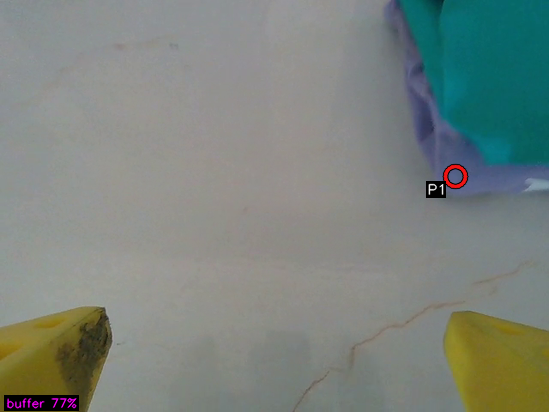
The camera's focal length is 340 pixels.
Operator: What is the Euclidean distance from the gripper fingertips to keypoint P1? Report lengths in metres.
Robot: 0.130
